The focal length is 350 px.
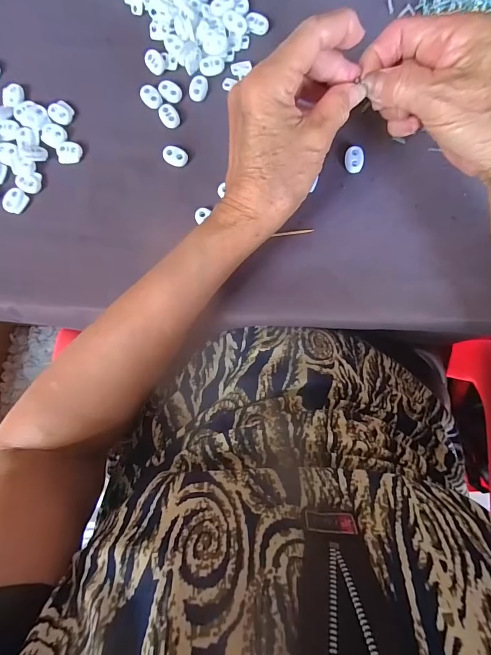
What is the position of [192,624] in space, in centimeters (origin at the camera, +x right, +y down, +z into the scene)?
(-2.0, 11.4, 13.5)

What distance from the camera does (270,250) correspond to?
1.005 ft

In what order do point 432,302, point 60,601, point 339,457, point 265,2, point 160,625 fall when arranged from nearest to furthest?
point 160,625 < point 60,601 < point 339,457 < point 432,302 < point 265,2

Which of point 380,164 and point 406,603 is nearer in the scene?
point 406,603

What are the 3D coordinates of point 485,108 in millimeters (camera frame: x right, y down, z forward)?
(140, -128, 206)

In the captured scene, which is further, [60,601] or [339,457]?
[339,457]

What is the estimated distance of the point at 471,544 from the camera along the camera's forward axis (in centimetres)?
17.1

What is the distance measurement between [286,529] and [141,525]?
7.4 centimetres

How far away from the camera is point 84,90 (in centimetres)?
32.6

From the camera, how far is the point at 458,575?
0.16 meters

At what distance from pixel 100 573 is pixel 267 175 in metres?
0.23

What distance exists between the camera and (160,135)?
315 millimetres

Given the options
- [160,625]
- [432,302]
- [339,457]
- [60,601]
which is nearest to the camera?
[160,625]

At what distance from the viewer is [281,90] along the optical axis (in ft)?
0.66

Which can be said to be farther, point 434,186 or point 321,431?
point 434,186

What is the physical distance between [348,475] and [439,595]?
0.06 m

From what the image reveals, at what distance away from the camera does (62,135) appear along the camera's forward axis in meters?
0.32

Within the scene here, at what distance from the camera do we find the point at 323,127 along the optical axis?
219mm

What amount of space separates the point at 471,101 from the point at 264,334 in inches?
8.11

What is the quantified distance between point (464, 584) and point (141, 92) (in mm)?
409

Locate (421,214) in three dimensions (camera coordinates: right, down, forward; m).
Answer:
(0.150, -0.097, 0.302)

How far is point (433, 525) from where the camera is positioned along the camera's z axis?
17.8 centimetres

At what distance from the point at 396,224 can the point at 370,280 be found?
0.05 m
